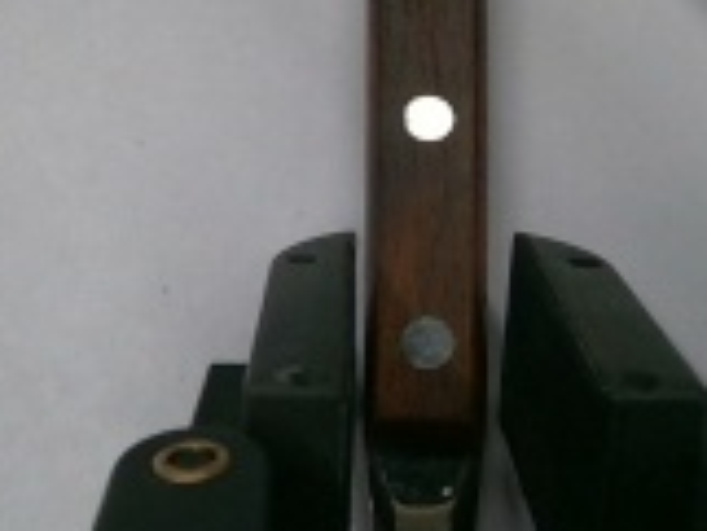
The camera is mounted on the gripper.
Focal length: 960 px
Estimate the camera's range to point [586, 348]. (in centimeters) It's 7.5 cm away.
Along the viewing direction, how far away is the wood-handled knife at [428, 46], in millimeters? About 94 mm from the camera.
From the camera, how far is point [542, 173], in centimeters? Estimated at 12.0 cm.
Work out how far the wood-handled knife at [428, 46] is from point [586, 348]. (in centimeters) About 3.5 cm apart.
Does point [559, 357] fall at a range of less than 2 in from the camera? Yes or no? no
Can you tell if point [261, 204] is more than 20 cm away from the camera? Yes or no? no
